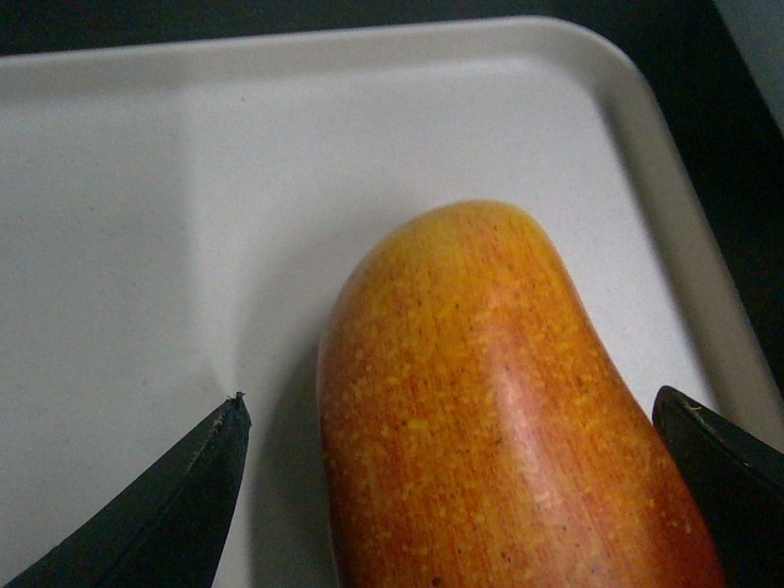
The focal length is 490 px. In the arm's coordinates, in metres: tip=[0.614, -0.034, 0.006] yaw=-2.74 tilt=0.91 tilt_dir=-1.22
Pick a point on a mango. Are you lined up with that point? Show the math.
Mango: at (490, 406)
Where the gripper would land if lowered straight down: (447, 415)
Gap right in the picture ~ 0.002 m
Gap up in the picture ~ -0.004 m
Picture right, in the arm's axes = (cos(yaw), sin(yaw)) = (cos(-2.74), sin(-2.74)) = (-0.920, -0.391)
Picture up, in the arm's axes = (-sin(yaw), cos(yaw)) = (0.391, -0.920)
Move = gap right * picture right + gap up * picture up = 0.002 * (-0.920, -0.391) + (-0.004) * (0.391, -0.920) = (-0.003, 0.003) m
New position = tip + move = (0.614, -0.034) + (-0.003, 0.003) = (0.611, -0.031) m
Distance to move = sqrt((-0.003)**2 + 0.003**2) = 0.004 m
Lined up (within 0.02 m)? 0.004 < 0.02, so yes
